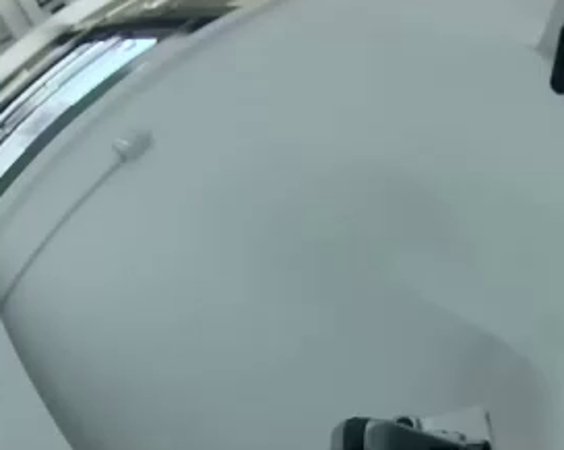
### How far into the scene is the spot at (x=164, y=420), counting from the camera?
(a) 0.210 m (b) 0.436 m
(b)

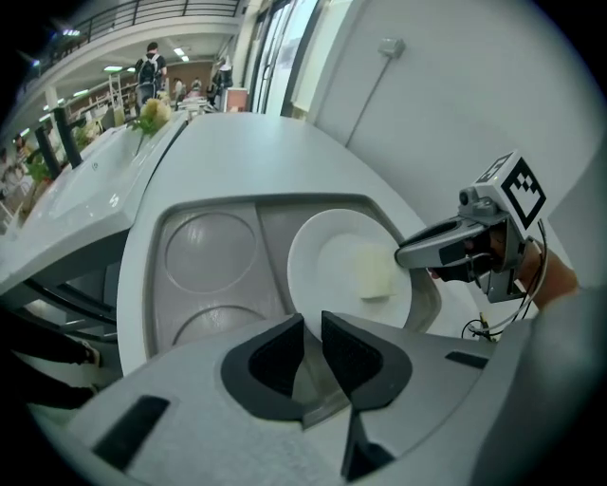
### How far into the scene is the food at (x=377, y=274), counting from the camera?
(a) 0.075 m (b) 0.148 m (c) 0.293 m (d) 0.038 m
(b)

